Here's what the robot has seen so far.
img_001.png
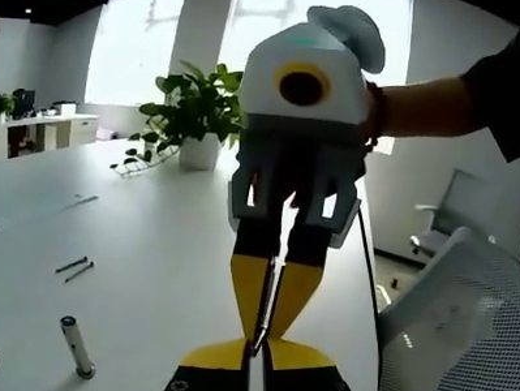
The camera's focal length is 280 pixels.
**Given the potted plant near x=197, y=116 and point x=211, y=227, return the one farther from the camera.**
potted plant near x=197, y=116

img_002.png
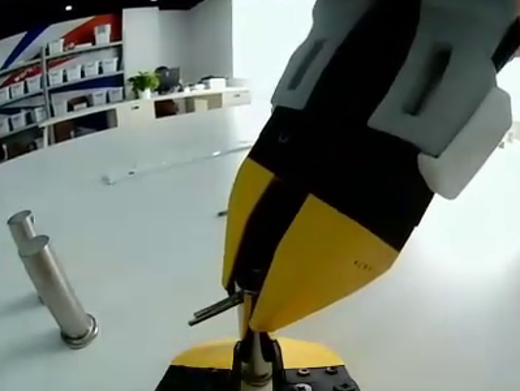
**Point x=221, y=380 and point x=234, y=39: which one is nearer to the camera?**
point x=221, y=380

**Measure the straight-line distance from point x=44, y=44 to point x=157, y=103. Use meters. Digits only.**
2.78

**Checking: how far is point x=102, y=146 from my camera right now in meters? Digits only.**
0.58

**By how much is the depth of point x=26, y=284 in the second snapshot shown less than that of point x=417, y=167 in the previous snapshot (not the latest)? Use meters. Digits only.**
1.94

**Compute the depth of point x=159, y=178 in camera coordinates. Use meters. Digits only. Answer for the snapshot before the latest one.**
0.73

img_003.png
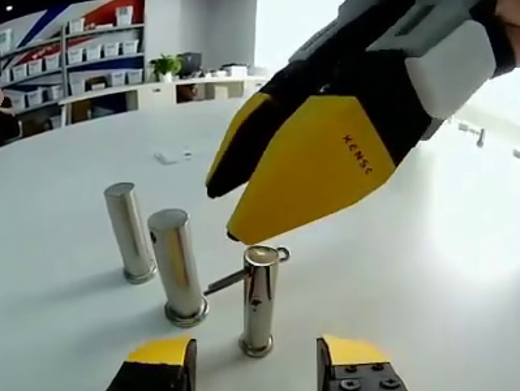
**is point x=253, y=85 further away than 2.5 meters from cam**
Yes.

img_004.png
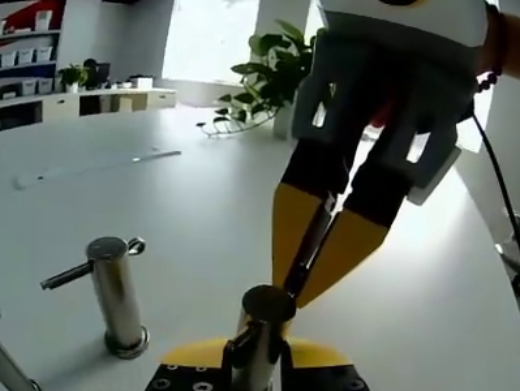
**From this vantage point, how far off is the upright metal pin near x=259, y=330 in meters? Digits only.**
0.09

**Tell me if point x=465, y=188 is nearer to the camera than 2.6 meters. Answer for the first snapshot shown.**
Yes.

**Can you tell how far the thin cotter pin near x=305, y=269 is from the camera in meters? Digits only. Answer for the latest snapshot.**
0.11

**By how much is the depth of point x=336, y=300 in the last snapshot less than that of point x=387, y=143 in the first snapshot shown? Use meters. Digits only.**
1.97

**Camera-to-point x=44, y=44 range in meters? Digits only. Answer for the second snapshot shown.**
3.16

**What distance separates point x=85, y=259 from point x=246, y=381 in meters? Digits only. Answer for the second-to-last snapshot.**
0.15

